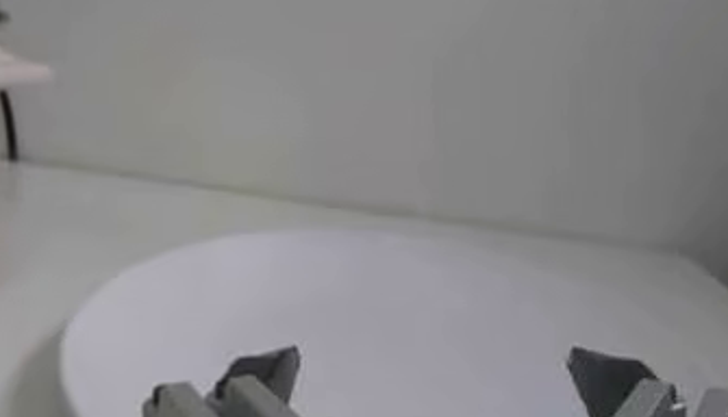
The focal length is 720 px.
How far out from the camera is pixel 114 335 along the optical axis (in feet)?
1.066

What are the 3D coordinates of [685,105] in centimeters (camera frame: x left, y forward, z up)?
(-28.5, 62.0, 9.1)

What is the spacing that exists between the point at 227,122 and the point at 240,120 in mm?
12

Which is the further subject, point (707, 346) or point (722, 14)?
point (722, 14)

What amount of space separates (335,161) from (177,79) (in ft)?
0.513

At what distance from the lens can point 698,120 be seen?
624 mm

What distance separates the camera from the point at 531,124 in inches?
24.96

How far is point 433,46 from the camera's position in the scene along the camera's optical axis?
618 millimetres

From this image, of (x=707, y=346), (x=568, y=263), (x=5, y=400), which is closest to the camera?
(x=5, y=400)

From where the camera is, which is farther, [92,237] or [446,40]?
[446,40]

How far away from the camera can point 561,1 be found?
1.968 feet

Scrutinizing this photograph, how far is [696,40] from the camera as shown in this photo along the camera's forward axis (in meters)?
0.602

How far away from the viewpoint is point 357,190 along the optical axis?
2.169 ft

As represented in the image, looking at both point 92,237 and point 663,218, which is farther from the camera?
point 663,218

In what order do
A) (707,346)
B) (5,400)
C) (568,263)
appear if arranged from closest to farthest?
(5,400), (707,346), (568,263)

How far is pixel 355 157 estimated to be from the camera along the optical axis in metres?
0.652

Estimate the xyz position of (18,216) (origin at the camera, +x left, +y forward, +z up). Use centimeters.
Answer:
(24.6, 52.7, -0.5)

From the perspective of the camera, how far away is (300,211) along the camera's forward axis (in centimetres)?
63.9

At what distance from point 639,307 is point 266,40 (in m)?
0.374

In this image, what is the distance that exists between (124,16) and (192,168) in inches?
5.61

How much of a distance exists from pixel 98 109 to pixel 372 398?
0.435m

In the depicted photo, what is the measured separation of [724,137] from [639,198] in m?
0.091

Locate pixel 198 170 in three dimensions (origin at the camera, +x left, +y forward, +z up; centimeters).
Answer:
(14.9, 66.4, 3.5)
